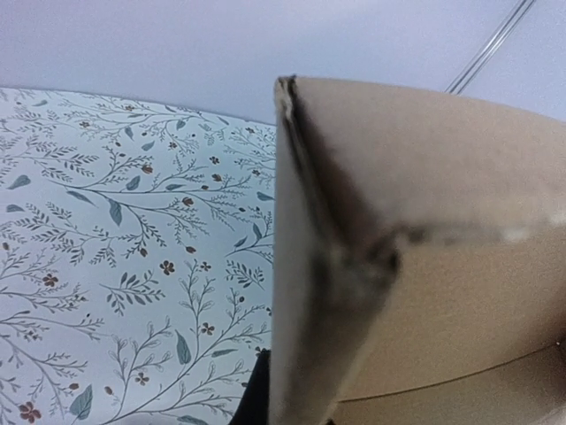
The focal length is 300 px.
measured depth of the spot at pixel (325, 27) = 49.3 centimetres
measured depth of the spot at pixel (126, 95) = 45.4 centimetres
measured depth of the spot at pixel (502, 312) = 12.2 centimetres
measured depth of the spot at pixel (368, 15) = 49.4 centimetres
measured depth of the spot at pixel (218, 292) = 32.3 centimetres
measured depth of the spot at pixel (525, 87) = 58.5 centimetres
